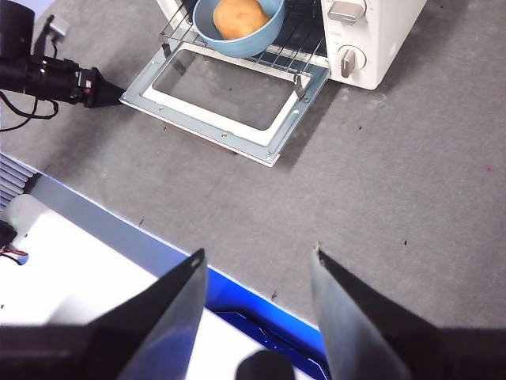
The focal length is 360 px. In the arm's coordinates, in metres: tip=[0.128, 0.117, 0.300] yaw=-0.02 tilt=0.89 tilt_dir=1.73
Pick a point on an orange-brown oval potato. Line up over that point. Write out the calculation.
Orange-brown oval potato: at (240, 17)
Where the gripper would land: (313, 341)
Gap right in the image: about -0.055 m
Gap up in the image: about 0.348 m
Image right, in the arm's axes = (cos(yaw), sin(yaw)) = (cos(-0.02), sin(-0.02)) = (1.000, -0.020)
Image up, in the arm's axes = (-sin(yaw), cos(yaw)) = (0.020, 1.000)
Move = gap right * image right + gap up * image up = -0.055 * (1.000, -0.020) + 0.348 * (0.020, 1.000) = (-0.048, 0.349) m
Target = tip + move = (0.128, 0.117) + (-0.048, 0.349) = (0.080, 0.466) m
Distance to move = sqrt((-0.048)^2 + 0.349^2) = 0.352 m
Lined up to begin with (within 0.02 m)? 0.352 >= 0.02, so no
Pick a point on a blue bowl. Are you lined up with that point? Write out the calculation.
Blue bowl: at (247, 47)
Where the gripper would land: (313, 341)
Gap right in the image: about -0.051 m
Gap up in the image: about 0.316 m
Image right, in the arm's axes = (cos(yaw), sin(yaw)) = (cos(-0.02), sin(-0.02)) = (1.000, -0.020)
Image up, in the arm's axes = (-sin(yaw), cos(yaw)) = (0.020, 1.000)
Move = gap right * image right + gap up * image up = -0.051 * (1.000, -0.020) + 0.316 * (0.020, 1.000) = (-0.045, 0.317) m
Target = tip + move = (0.128, 0.117) + (-0.045, 0.317) = (0.083, 0.434) m
Distance to move = sqrt((-0.045)^2 + 0.317^2) = 0.320 m
Lined up (within 0.02 m)? 0.320 >= 0.02, so no
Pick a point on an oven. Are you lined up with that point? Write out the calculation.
Oven: at (372, 40)
Where the gripper would land: (313, 341)
Gap right in the image: about 0.092 m
Gap up in the image: about 0.294 m
Image right, in the arm's axes = (cos(yaw), sin(yaw)) = (cos(-0.02), sin(-0.02)) = (1.000, -0.020)
Image up, in the arm's axes = (-sin(yaw), cos(yaw)) = (0.020, 1.000)
Move = gap right * image right + gap up * image up = 0.092 * (1.000, -0.020) + 0.294 * (0.020, 1.000) = (0.098, 0.292) m
Target = tip + move = (0.128, 0.117) + (0.098, 0.292) = (0.226, 0.409) m
Distance to move = sqrt(0.098^2 + 0.292^2) = 0.308 m
Lined up (within 0.02 m)? 0.308 >= 0.02, so no
